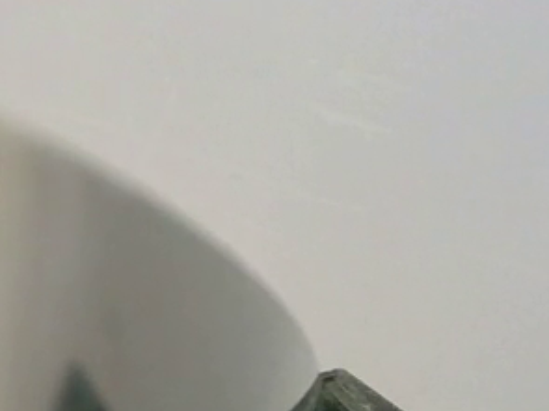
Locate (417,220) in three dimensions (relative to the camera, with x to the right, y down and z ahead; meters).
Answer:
(0.072, 0.009, 0.435)

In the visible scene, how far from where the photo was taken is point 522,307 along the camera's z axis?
0.444 m

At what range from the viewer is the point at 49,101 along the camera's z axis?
1.488 feet

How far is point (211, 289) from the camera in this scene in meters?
0.465

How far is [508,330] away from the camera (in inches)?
17.79

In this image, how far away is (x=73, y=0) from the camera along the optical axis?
42.4cm

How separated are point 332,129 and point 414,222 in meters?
0.065

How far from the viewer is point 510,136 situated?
1.332 feet

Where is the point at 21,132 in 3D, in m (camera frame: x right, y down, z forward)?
(-0.146, -0.042, 0.457)

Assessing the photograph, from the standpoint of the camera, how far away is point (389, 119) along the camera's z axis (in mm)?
416

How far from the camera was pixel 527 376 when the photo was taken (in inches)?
18.22

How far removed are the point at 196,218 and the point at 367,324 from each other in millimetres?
116

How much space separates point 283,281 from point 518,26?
181 millimetres

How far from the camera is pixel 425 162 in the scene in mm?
420

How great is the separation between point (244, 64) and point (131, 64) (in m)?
0.062

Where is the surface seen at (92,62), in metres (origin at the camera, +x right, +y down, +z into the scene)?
(-0.099, -0.077, 0.437)

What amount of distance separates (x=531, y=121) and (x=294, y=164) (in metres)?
0.115

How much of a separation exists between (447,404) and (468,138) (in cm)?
16.6
